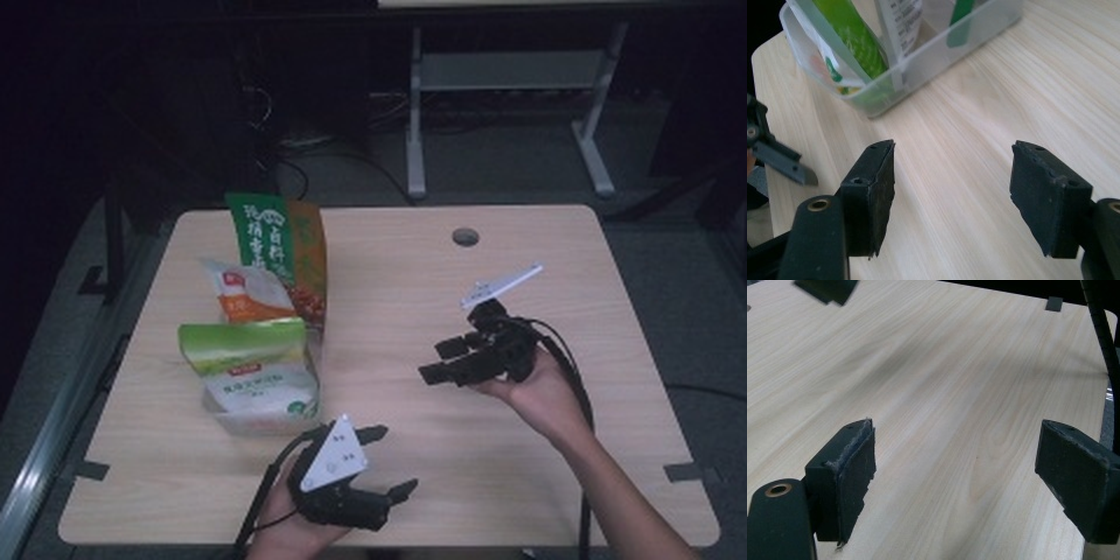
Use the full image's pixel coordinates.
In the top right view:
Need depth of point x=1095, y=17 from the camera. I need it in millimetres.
About 255 millimetres.

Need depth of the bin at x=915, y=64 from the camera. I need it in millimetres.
About 244 millimetres.

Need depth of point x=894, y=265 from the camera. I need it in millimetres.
About 200 millimetres.

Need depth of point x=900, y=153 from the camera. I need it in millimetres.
About 248 millimetres.

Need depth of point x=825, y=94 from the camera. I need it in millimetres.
About 326 millimetres.

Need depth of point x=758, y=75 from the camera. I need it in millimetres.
About 399 millimetres.

